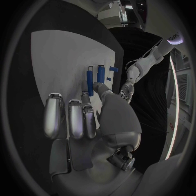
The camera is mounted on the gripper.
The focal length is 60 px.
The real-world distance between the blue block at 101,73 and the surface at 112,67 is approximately 130 millimetres.
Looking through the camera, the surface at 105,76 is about 252 millimetres away.
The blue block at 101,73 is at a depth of 166 millimetres.
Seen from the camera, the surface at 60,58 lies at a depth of 80 millimetres.
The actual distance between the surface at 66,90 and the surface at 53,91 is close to 30 millimetres.
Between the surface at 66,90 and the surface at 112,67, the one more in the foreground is the surface at 66,90.
